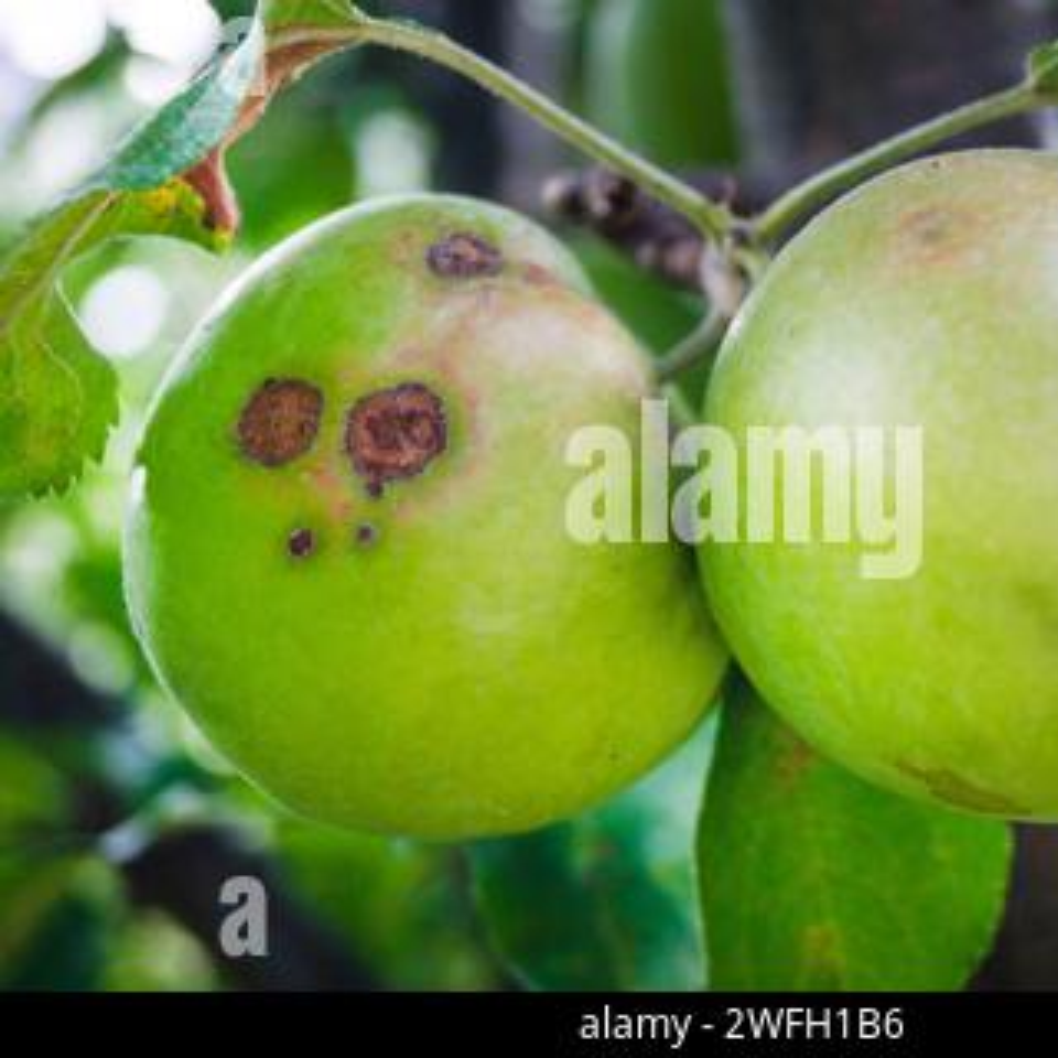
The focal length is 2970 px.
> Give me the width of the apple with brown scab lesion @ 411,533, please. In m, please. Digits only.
0.059
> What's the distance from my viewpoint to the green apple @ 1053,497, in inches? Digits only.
9.9
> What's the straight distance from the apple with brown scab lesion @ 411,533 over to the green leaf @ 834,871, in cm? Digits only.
7.6
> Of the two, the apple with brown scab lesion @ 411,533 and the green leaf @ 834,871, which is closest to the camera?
apple with brown scab lesion
